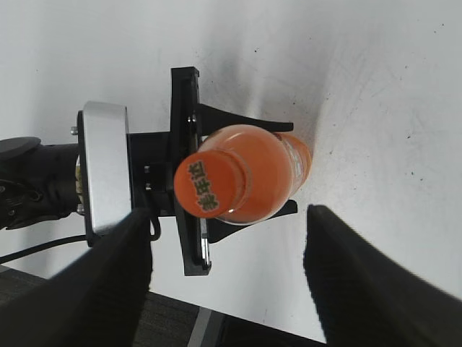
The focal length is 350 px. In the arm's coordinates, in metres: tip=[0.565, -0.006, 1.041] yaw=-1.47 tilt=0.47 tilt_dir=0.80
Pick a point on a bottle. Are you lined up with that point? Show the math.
Bottle: at (241, 176)
Where the gripper would land: (261, 204)
Gap right in the picture: about -0.005 m
Gap up in the picture: about 0.016 m
Picture right, in the arm's axes = (cos(yaw), sin(yaw)) = (cos(-1.47), sin(-1.47)) = (0.101, -0.995)
Picture up, in the arm's axes = (-sin(yaw), cos(yaw)) = (0.995, 0.101)
Move = gap right * picture right + gap up * picture up = -0.005 * (0.101, -0.995) + 0.016 * (0.995, 0.101) = (0.015, 0.007) m
Goal = tip + move = (0.565, -0.006) + (0.015, 0.007) = (0.580, 0.001) m
Length of the move = sqrt(0.015^2 + 0.007^2) = 0.017 m
Lined up (within 0.02 m)? 0.017 < 0.02, so yes
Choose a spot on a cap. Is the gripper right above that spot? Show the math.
Cap: at (209, 183)
Where the gripper would land: (261, 204)
Gap right in the picture: about -0.016 m
Gap up in the picture: about 0.014 m
Picture right, in the arm's axes = (cos(yaw), sin(yaw)) = (cos(-1.47), sin(-1.47)) = (0.101, -0.995)
Picture up, in the arm's axes = (-sin(yaw), cos(yaw)) = (0.995, 0.101)
Move = gap right * picture right + gap up * picture up = -0.016 * (0.101, -0.995) + 0.014 * (0.995, 0.101) = (0.012, 0.017) m
Goal = tip + move = (0.565, -0.006) + (0.012, 0.017) = (0.577, 0.011) m
Length of the move = sqrt(0.012^2 + 0.017^2) = 0.021 m
Lined up (within 0.02 m)? 0.021 >= 0.02, so no
